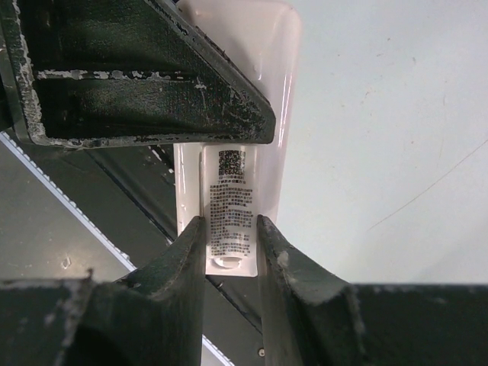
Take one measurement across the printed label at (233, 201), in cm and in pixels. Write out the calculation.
Physical span ≈ 2.2 cm
Edges: (204, 202), (253, 201)
Span in pixels = √((253 − 204)² + (202 − 201)²) = 49 px
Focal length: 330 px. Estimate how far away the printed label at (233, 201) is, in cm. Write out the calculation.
Distance from the camera = focal length × physical span / span in pixels = 330 × 2.2 / 49 = 14.8 cm
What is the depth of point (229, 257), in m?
0.154
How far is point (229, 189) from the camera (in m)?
0.143
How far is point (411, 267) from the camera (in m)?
0.390
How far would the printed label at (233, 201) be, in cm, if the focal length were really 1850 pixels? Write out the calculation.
Distance from the camera = focal length × physical span / span in pixels = 1850 × 2.2 / 49 = 83.1 cm
